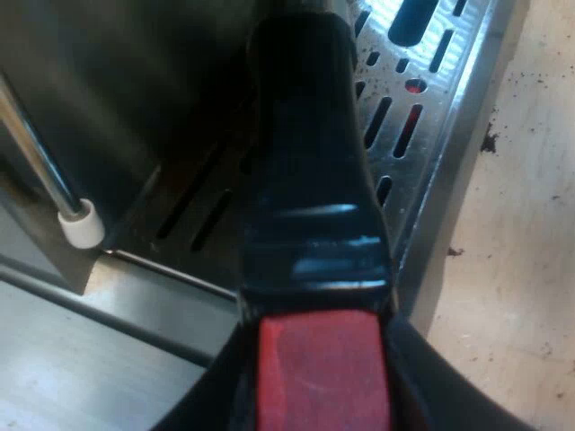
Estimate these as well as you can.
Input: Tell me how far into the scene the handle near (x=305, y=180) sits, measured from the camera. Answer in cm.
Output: approximately 10.2 centimetres
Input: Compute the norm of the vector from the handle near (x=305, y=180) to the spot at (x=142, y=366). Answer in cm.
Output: approximately 13.4 centimetres
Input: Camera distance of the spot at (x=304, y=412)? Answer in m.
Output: approximately 0.084 metres
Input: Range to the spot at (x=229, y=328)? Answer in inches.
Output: approximately 4.2 inches
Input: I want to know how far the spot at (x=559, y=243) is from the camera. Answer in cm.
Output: approximately 28.8 centimetres
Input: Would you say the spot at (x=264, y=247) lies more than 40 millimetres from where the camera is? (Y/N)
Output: Y
